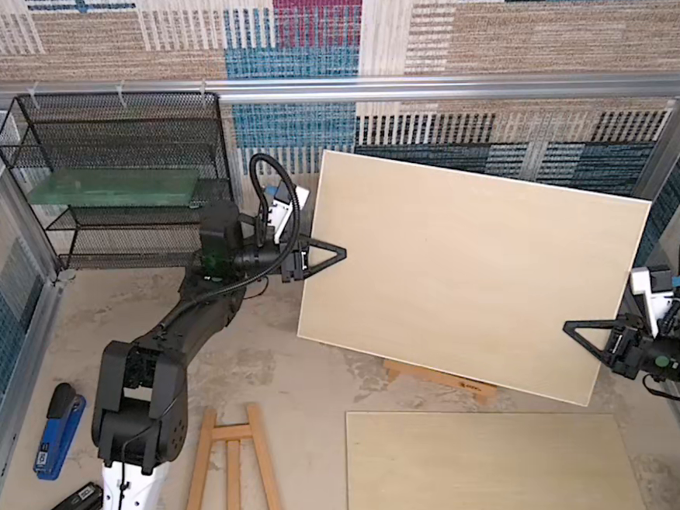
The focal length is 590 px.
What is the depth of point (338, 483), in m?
0.93
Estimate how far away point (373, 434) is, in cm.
97.9
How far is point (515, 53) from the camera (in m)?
0.94
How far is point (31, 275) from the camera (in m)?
1.21
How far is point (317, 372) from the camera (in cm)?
105.9
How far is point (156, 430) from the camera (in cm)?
64.5
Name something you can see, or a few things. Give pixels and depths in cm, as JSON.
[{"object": "green board on shelf", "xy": [64, 185], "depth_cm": 100.3}]
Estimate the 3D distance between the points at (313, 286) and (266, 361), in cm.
20.1
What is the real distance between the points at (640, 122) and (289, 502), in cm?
89.1
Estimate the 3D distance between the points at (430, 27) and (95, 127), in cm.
58.7
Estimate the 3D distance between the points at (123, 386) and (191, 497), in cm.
31.4
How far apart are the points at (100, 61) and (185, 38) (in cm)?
14.3
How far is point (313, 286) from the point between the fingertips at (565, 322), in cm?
37.7
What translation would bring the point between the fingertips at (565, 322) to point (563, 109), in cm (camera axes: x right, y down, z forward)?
7.6, -36.9, 18.6
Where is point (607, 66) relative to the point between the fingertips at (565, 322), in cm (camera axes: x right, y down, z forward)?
11.9, -41.5, 11.9
